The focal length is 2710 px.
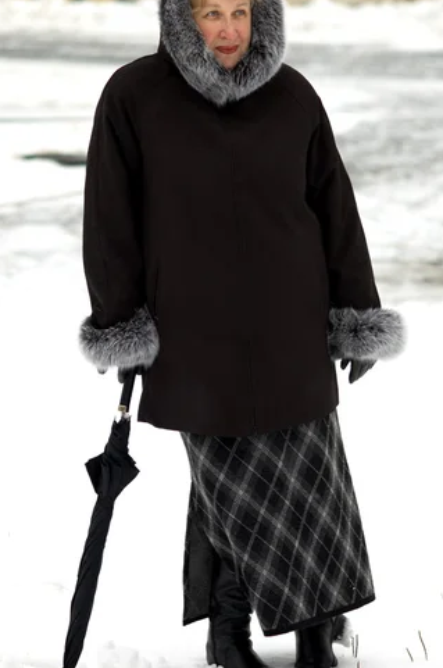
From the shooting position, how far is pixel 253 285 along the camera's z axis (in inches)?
235

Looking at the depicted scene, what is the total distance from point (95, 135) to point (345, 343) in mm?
773

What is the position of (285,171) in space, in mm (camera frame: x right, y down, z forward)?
(140, -356, 5931)

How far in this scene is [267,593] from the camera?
6.06m

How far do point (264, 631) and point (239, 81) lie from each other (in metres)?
1.22

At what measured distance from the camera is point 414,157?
69.7 feet

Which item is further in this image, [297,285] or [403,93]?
[403,93]

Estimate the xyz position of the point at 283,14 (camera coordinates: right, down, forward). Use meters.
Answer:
(0.14, -0.71, 6.05)

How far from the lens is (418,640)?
22.3ft

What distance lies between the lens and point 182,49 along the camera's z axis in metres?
5.83

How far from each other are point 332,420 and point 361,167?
46.6 feet

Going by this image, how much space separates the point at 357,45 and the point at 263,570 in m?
26.7

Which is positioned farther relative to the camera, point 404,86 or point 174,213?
point 404,86

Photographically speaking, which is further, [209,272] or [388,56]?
[388,56]

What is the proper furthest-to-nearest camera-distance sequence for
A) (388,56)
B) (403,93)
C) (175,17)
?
1. (388,56)
2. (403,93)
3. (175,17)

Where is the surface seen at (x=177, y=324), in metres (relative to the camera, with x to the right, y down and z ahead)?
(-0.10, -0.02, 6.01)

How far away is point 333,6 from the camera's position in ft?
123

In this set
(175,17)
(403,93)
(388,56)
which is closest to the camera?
(175,17)

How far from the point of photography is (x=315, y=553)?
20.1ft

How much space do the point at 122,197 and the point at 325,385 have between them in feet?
2.15

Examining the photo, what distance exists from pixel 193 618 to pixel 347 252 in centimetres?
93

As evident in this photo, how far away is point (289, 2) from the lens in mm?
38547

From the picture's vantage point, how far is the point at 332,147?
20.1ft
